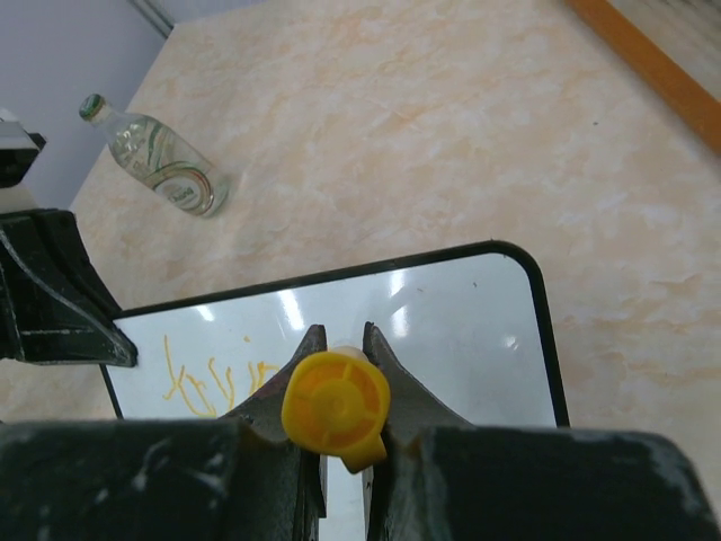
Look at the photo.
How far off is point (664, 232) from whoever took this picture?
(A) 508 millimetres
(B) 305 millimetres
B
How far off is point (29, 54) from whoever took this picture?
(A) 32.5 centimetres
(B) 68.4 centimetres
B
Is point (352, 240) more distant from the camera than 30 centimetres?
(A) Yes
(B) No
A
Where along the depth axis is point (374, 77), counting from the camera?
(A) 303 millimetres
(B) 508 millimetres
B
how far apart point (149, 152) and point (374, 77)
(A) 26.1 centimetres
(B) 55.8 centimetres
A
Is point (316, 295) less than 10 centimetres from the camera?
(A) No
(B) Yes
A
